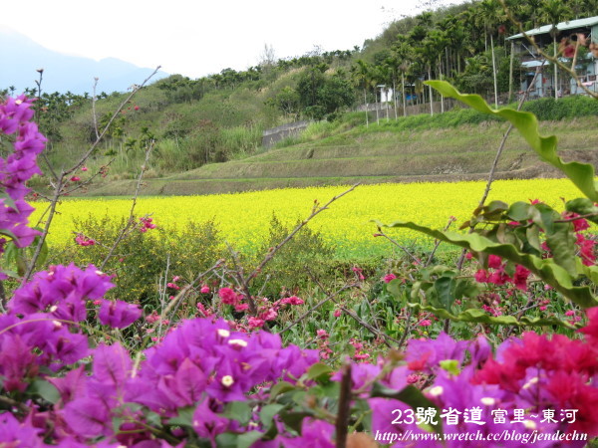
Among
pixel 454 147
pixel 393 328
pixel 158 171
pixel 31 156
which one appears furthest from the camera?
pixel 158 171

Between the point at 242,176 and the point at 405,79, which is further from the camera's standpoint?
the point at 405,79

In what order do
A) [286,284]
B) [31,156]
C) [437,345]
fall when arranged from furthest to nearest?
1. [286,284]
2. [31,156]
3. [437,345]

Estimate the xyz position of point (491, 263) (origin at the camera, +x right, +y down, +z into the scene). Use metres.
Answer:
(0.46, 0.09, 1.42)

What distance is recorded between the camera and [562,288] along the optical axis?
112cm

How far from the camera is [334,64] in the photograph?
5794 cm

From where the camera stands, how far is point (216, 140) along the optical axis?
113 ft

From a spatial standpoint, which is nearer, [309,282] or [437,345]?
[437,345]

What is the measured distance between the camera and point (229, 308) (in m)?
4.10

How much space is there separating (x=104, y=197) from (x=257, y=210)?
1101 centimetres

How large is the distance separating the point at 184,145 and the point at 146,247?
96.9ft

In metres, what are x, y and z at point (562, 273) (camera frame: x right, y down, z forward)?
(0.50, 0.09, 1.13)

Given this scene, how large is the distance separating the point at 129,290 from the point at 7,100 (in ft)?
11.9

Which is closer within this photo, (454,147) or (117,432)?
(117,432)

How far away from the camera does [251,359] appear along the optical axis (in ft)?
1.87

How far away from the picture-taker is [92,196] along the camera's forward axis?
76.0 feet

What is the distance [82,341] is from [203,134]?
34515 millimetres

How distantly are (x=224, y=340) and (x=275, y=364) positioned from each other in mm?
63

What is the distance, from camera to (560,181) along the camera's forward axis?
14.7m

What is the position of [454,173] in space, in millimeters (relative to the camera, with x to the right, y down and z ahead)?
(5254, -1695, 20172)

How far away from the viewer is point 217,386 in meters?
0.54

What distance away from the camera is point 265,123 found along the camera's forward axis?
1614 inches

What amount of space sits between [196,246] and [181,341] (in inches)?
178
